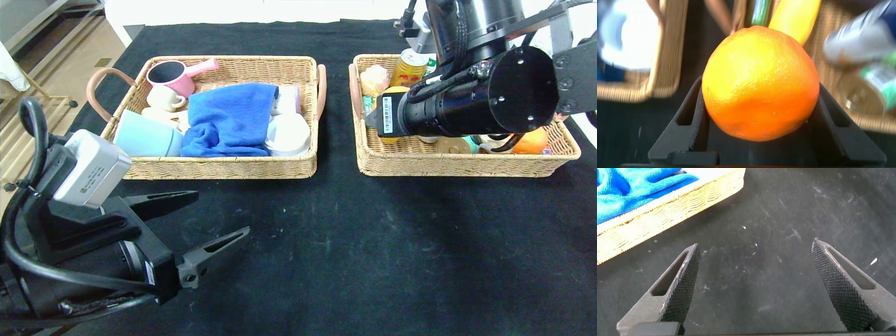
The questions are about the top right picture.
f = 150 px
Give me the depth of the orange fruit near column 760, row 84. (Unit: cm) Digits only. 7.3
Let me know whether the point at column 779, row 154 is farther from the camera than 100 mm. yep
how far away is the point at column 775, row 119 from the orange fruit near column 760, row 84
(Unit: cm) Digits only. 2.3
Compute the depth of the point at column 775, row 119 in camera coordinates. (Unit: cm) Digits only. 8.2
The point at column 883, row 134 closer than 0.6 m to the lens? yep
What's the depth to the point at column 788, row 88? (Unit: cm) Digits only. 7.6
